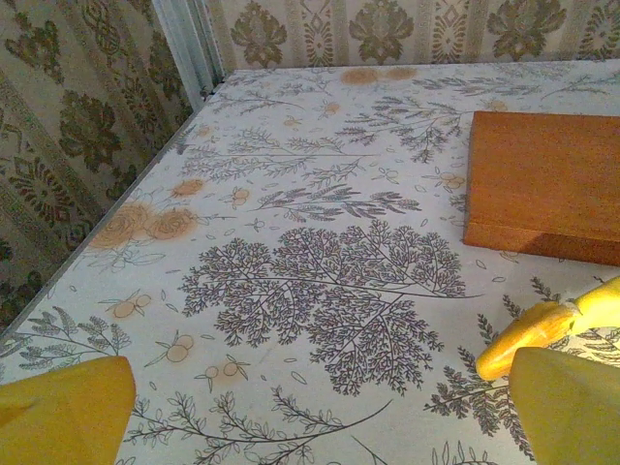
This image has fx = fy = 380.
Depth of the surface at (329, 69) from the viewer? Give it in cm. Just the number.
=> 40.1
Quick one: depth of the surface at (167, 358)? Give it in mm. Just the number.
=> 186
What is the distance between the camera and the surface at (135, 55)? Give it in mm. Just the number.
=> 378
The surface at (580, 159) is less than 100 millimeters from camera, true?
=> no
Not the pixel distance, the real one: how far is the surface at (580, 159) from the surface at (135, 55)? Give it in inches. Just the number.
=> 15.7
